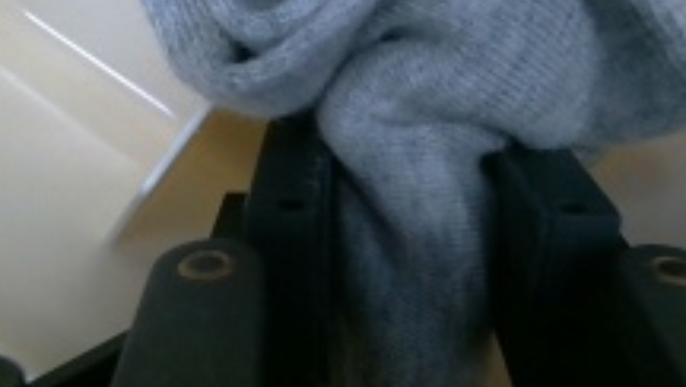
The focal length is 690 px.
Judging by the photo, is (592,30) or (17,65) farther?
(17,65)

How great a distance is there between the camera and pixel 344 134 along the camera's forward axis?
0.281ft

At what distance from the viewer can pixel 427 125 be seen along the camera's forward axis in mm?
84

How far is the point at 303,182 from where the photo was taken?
79mm

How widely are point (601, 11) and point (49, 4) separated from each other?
0.330 feet

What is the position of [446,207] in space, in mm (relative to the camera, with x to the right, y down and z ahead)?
(12, 2, 84)

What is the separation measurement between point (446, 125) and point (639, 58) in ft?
0.080

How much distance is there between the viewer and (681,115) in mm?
80

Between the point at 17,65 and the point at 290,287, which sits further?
the point at 17,65

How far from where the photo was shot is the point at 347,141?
0.085 meters

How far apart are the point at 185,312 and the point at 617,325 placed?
0.134 ft

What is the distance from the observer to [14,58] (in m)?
0.122

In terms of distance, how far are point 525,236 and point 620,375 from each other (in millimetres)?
17

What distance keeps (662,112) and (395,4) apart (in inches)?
1.36

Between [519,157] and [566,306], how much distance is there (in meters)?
0.019

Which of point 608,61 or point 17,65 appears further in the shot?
point 17,65

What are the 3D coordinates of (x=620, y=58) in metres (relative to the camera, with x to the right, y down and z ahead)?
(0.034, -0.016, 0.082)

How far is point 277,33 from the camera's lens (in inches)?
3.28

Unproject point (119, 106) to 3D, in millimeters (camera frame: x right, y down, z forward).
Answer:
(-44, -17, 135)

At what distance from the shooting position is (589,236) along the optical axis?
73mm

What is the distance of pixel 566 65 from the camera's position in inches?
3.24
